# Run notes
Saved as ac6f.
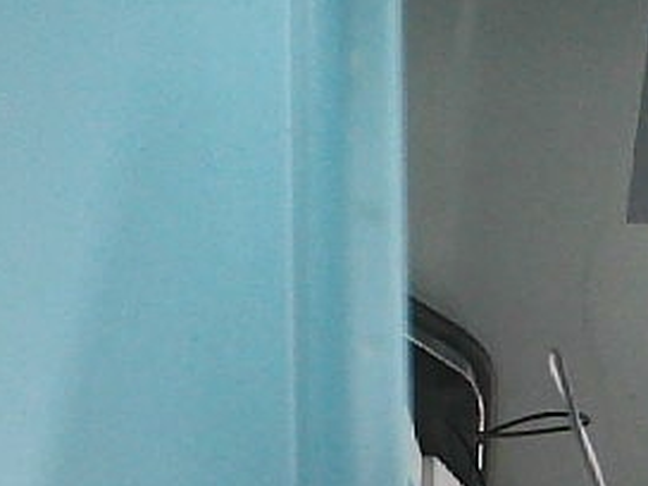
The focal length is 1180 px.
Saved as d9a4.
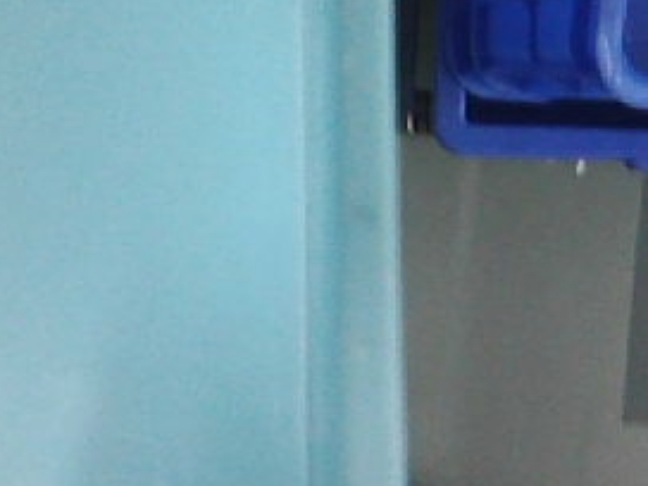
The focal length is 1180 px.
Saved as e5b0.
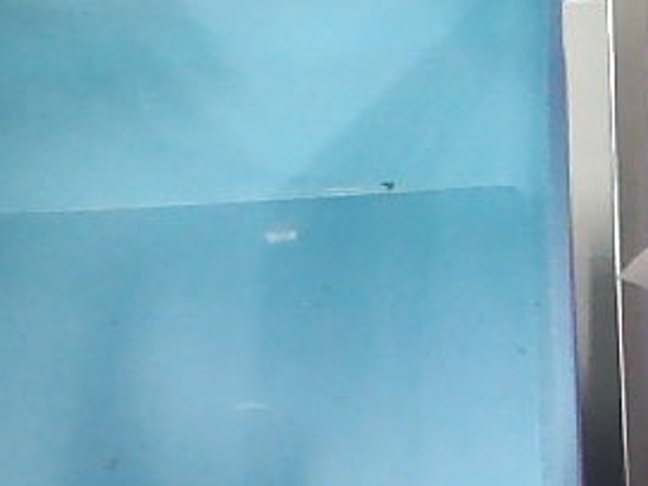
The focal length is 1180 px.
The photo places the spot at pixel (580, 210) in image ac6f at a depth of 102.1 cm.
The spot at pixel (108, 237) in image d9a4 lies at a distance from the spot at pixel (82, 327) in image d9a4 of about 1.5 cm.
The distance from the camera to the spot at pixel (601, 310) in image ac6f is 102.6 cm.
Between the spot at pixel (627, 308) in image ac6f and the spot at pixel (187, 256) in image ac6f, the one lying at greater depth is the spot at pixel (627, 308) in image ac6f.
